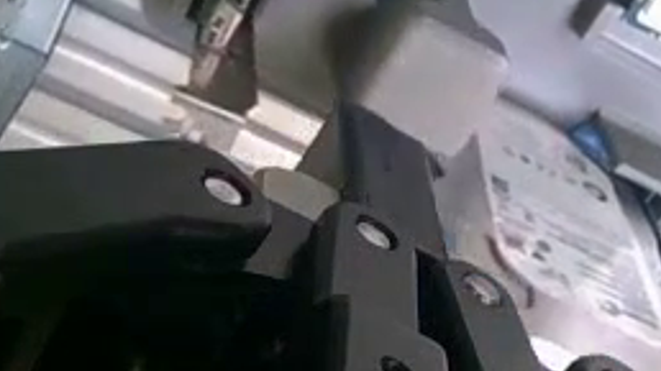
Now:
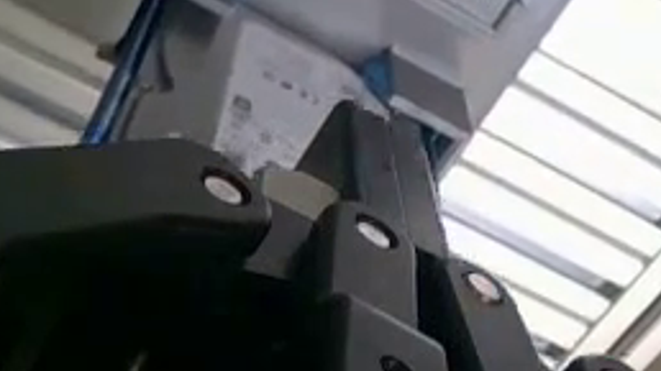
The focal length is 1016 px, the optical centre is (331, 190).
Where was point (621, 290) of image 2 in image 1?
out of view
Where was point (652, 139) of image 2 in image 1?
out of view
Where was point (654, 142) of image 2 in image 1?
out of view
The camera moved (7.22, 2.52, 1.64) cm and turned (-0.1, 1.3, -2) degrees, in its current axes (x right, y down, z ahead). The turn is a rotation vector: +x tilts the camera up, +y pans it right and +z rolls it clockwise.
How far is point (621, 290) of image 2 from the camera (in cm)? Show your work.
Match in image 1: out of view, so can't triangulate
Depth ≈ 43.7 cm
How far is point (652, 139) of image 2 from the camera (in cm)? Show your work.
Match in image 1: out of view, so can't triangulate
Depth ≈ 39.7 cm
